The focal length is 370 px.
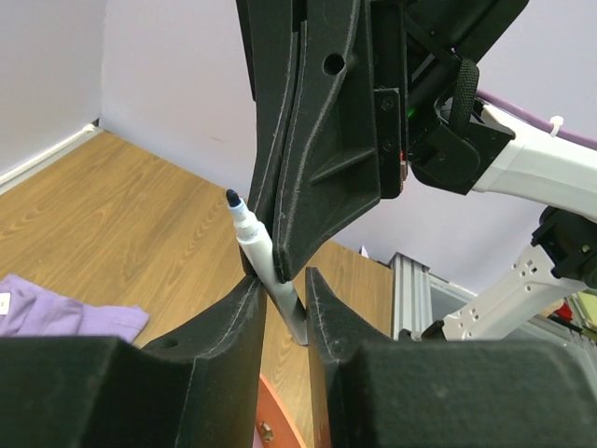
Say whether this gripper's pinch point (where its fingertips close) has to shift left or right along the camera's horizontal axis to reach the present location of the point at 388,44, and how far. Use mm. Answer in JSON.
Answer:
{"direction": "right", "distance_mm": 44}

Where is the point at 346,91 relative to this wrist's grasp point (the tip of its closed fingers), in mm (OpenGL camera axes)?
(25, 76, -2)

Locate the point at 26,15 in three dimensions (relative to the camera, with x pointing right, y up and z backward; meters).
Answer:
(-0.395, 0.307, -0.522)

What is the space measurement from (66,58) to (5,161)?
20.4 centimetres

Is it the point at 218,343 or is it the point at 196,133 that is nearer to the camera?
the point at 218,343

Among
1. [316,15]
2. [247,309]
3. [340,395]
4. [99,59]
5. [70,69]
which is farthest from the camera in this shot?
[99,59]

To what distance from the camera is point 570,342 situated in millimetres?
887

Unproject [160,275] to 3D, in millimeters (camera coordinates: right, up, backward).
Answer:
(-226, -76, -588)

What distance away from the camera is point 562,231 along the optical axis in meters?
0.401

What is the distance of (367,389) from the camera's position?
1.24 inches

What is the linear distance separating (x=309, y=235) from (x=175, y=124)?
2.433ft

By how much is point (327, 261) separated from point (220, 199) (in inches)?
10.28

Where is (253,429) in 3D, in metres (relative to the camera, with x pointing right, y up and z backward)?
(-0.014, -0.059, -0.107)

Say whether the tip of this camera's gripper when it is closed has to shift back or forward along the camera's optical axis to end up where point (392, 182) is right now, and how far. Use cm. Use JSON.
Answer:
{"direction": "forward", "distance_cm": 2.3}

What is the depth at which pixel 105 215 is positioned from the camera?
62.8cm

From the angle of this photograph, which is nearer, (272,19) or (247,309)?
(247,309)

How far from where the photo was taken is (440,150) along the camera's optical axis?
0.813ft

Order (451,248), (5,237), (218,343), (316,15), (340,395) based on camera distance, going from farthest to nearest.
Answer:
(451,248), (5,237), (316,15), (218,343), (340,395)

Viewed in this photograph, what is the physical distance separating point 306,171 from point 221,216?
63.0 cm

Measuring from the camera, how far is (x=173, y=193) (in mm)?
728

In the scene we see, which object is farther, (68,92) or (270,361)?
(68,92)

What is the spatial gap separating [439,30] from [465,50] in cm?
2.9

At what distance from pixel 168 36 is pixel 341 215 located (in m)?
0.676

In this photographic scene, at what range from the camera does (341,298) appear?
2.332ft

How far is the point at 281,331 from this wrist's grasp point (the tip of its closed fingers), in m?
0.480

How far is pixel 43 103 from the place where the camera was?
0.624 metres

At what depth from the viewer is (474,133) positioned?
0.827 feet
